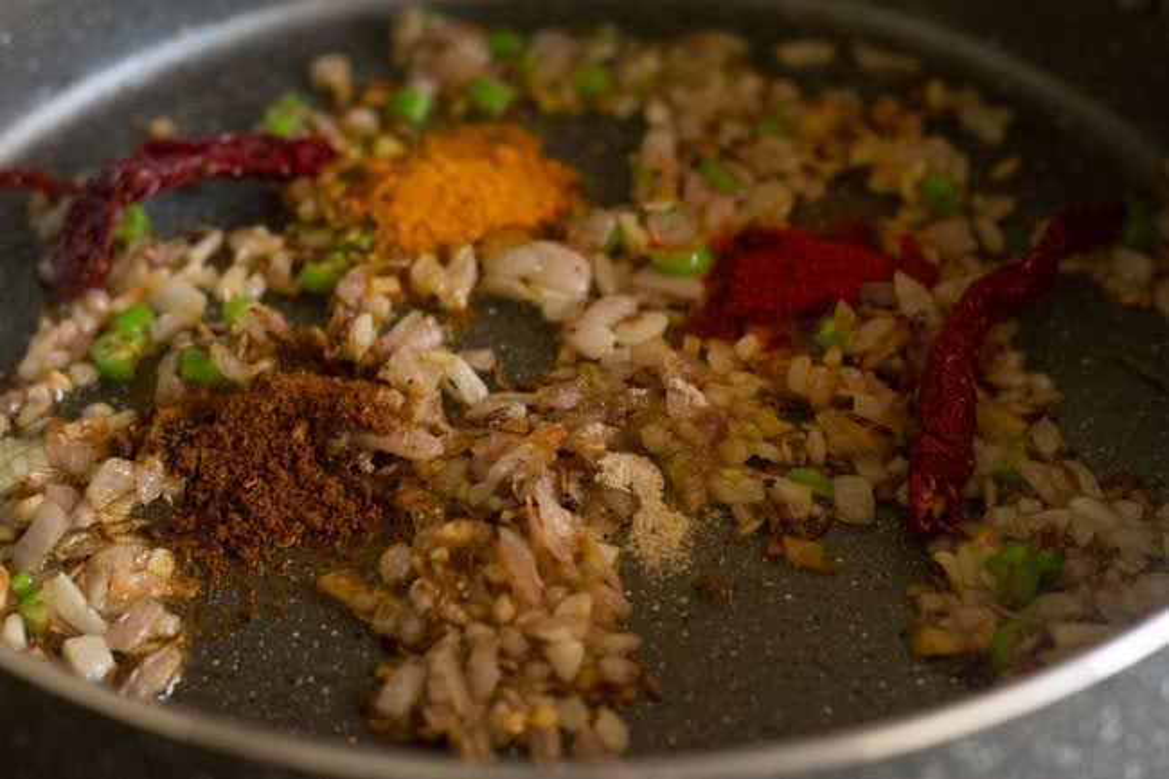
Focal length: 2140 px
Q1. width of the brown ground spice at 277,463?
A1. ~0.039 m

Q2. Looking at this picture, how long is the chopped onion at 40,537?
A2. ~0.013 m

Q3. How long is it, the turmeric powder at 464,189?
A3. ~0.045 m

Q4. How far is the chopped onion at 40,537 from me, looking through this camera?
A4. ~0.364 m

